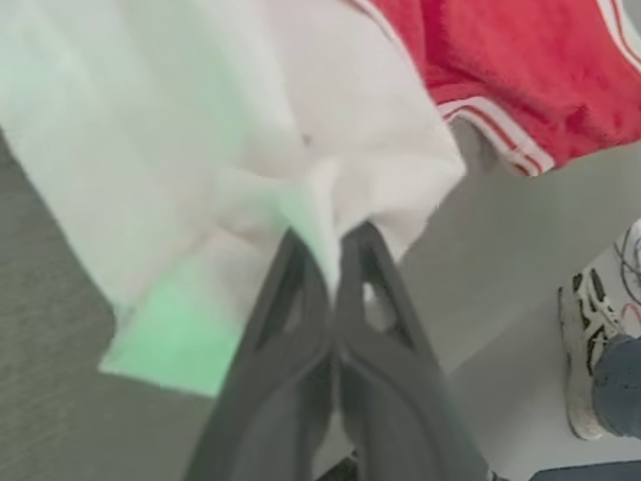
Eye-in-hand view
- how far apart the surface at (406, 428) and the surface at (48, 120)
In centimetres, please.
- 9.9 cm
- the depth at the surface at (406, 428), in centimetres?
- 7.2 cm
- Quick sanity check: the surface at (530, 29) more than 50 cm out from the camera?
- No
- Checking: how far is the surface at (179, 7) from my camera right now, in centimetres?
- 13.2 cm
